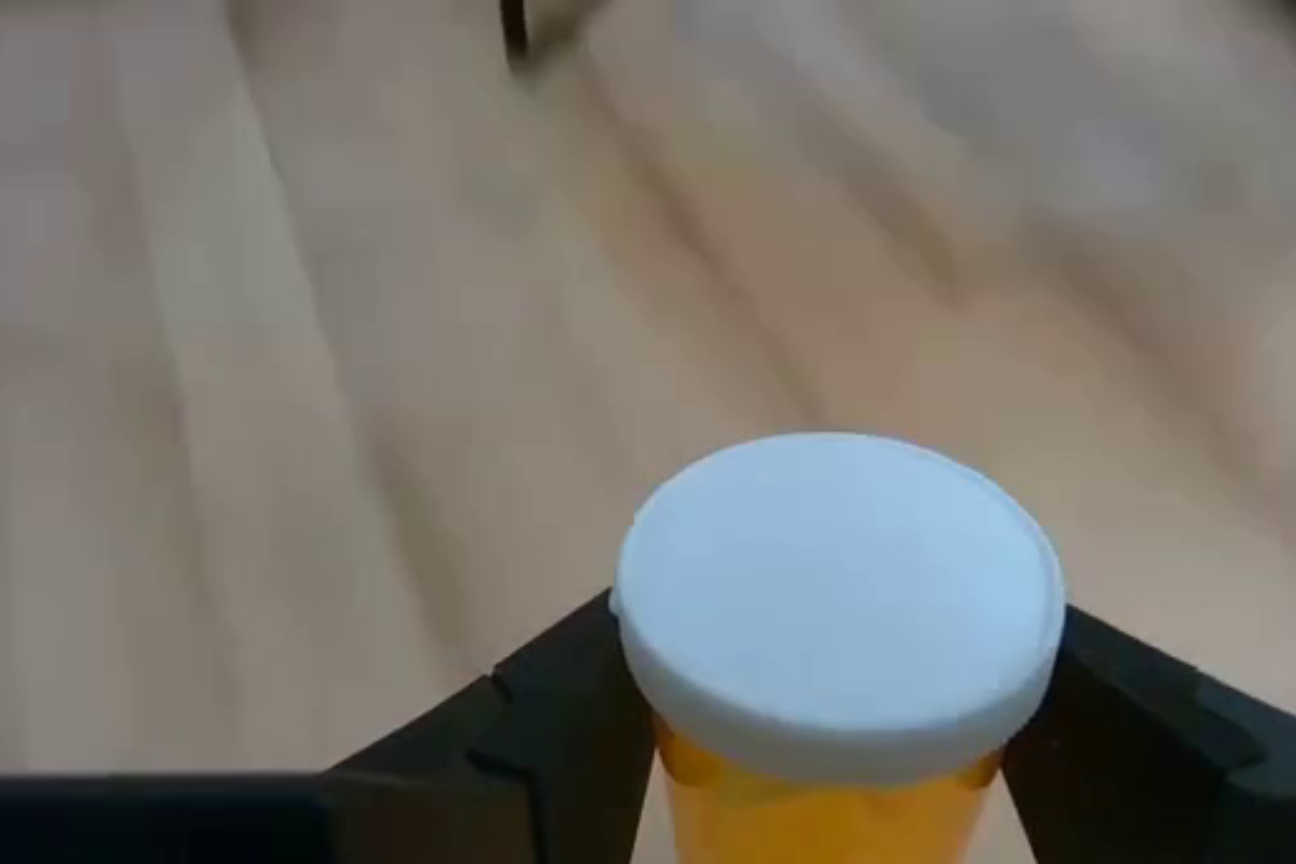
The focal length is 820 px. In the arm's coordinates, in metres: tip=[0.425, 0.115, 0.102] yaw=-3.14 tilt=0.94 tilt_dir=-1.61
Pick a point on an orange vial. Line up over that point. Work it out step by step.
Orange vial: at (837, 680)
Spot straight below the gripper: (828, 594)
Offset right in the picture: about -0.004 m
Offset up in the picture: about -0.020 m
Picture right, in the arm's axes = (cos(yaw), sin(yaw)) = (cos(-3.14), sin(-3.14)) = (-1.000, -0.002)
Picture up, in the arm's axes = (-sin(yaw), cos(yaw)) = (0.002, -1.000)
Move = offset right * picture right + offset up * picture up = -0.004 * (-1.000, -0.002) + (-0.020) * (0.002, -1.000) = (0.004, 0.020) m
New position = tip + move = (0.425, 0.115) + (0.004, 0.020) = (0.429, 0.135) m
Length of the move = sqrt(0.004^2 + 0.020^2) = 0.02040 m
Lined up already (within 0.02 m)? 0.02040 >= 0.02, so no
